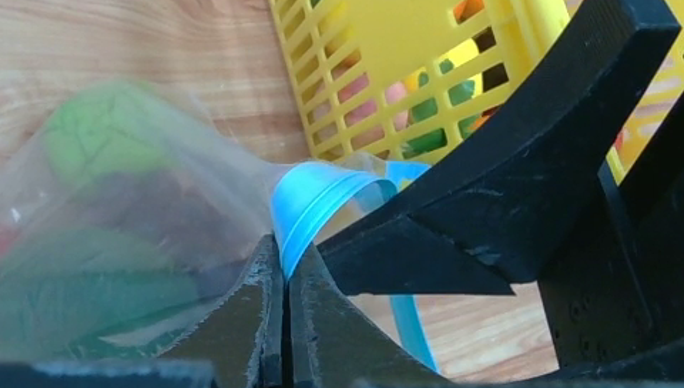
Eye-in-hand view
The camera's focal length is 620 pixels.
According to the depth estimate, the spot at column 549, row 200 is 16.0 centimeters from the camera.
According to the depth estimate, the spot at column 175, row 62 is 39.7 centimeters from the camera.
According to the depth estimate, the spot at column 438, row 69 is 27.3 centimeters from the camera.
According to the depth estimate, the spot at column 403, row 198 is 16.3 centimeters from the camera.
